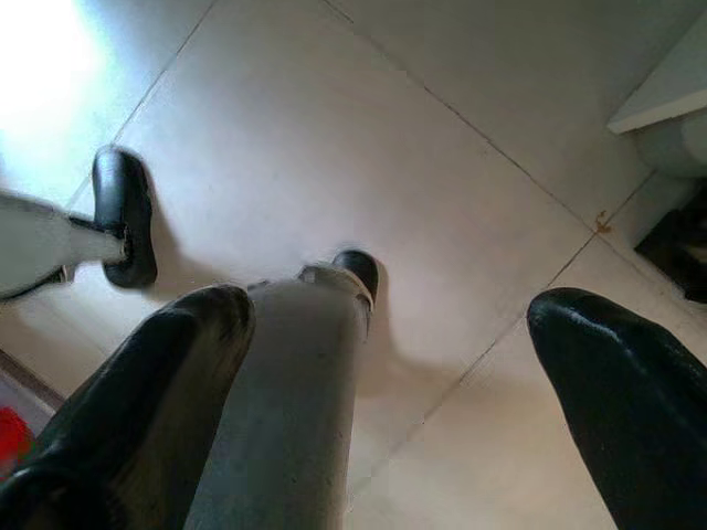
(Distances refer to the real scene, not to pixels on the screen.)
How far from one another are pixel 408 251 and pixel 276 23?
1.086 ft

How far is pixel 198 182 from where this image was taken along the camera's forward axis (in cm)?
58.9

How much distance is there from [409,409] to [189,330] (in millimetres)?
583

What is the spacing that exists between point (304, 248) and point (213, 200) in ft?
0.451

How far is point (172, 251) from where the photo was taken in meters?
0.605

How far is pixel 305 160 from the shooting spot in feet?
1.881

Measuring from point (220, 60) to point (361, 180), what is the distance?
0.237 meters

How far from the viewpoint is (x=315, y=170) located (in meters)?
0.574

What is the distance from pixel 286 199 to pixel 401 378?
0.288m

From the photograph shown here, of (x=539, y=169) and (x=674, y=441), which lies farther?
(x=539, y=169)

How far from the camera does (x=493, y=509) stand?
0.619 meters

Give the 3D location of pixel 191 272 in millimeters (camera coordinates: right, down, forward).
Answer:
(-224, 19, 608)

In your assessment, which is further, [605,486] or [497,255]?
[497,255]

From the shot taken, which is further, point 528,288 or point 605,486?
point 528,288

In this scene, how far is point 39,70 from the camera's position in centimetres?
58.1

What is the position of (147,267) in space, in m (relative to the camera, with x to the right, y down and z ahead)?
(-0.279, 0.013, 0.594)

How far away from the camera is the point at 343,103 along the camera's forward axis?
0.559 meters

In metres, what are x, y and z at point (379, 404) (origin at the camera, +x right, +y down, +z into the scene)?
(0.035, 0.204, 0.615)

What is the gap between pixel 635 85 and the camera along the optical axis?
534 mm

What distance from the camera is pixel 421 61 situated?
1.792 feet

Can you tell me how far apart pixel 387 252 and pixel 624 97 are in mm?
347
